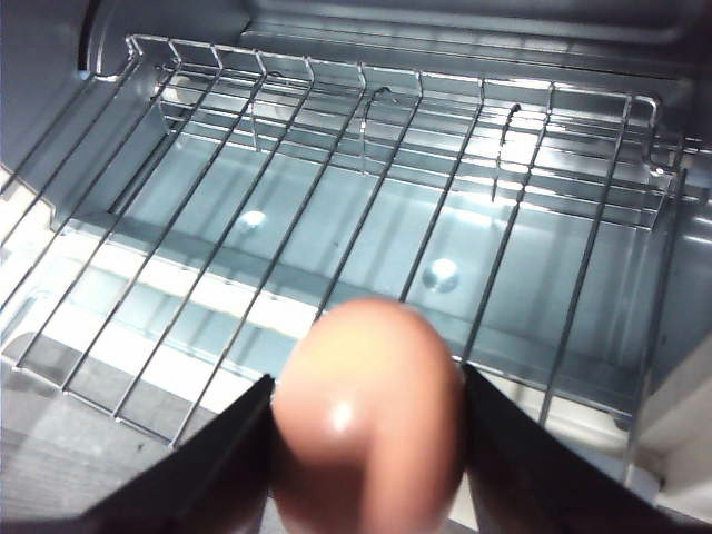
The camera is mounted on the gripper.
which of the rack @ (313, 209) and the egg @ (369, 417) does the camera see from farther away
Answer: rack
How much deeper does the surface at (549, 244) sit in the image than the surface at (542, 472) (cm)?
Answer: 15.0
In this image, which is closer: the surface at (220, 496) or the surface at (86, 99)?
Answer: surface at (220, 496)
Of the surface at (502, 431) and the surface at (501, 36), which has the smaller depth?
Answer: surface at (502, 431)
So how far away from us is the surface at (359, 463) in this picture (cm)?
Answer: 8.9
